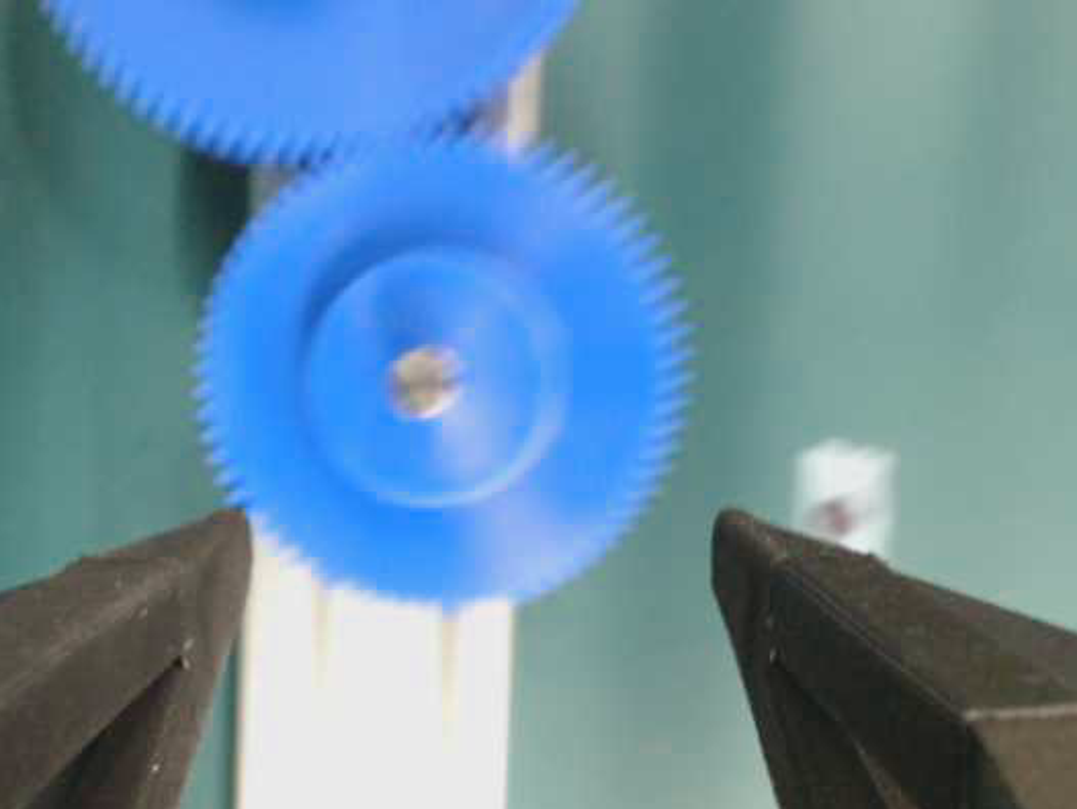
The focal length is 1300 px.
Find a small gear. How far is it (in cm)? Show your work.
Location: (443, 347)
Edges: (406, 599), (478, 141)
Apparent span = √((478 − 406)² + (599 − 141)²) = 464 px
Physical span ≈ 9.2 cm
Distance = focal length × physical span ÷ apparent span = 1300 × 9.2 ÷ 464 = 25.8 cm
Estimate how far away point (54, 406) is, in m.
0.325
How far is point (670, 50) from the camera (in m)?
0.306
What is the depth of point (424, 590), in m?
0.260
